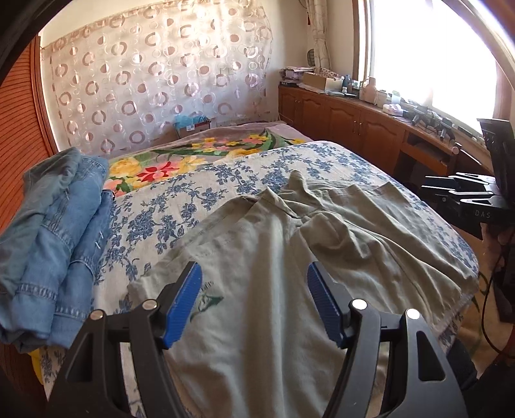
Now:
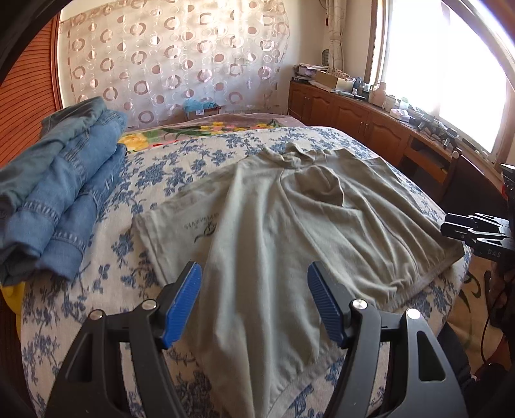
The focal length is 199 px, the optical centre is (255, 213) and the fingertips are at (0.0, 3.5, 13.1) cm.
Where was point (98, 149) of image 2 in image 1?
[81, 208]
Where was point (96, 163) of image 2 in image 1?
[81, 224]
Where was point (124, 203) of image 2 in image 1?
[117, 263]
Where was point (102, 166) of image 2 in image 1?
[89, 224]
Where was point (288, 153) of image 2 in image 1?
[287, 192]
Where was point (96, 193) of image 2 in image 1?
[87, 259]
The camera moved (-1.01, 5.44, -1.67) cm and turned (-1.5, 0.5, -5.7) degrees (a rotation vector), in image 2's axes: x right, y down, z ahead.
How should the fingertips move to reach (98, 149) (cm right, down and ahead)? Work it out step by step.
Same point in image 1: (81, 208)
Lens distortion: too large to triangulate
Depth ≈ 19.2 cm
Right of the camera ≈ -20.9 cm
Down from the camera ≈ -8.6 cm
From the fingertips = (right, down, depth) - fingertips = (-20.9, -8.6, 19.2) - (0.0, 3.5, 13.1) = (-20.9, -12.1, 6.1) cm
If I closed now, would that point be between the fingertips? no
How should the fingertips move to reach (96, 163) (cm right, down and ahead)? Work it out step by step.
Same point in image 1: (81, 224)
Lens distortion: too large to triangulate
Depth ≈ 19.1 cm
Right of the camera ≈ -21.0 cm
Down from the camera ≈ -6.5 cm
From the fingertips = (right, down, depth) - fingertips = (-21.0, -6.5, 19.1) - (0.0, 3.5, 13.1) = (-21.0, -10.0, 6.0) cm
If I closed now, would that point be between the fingertips? no
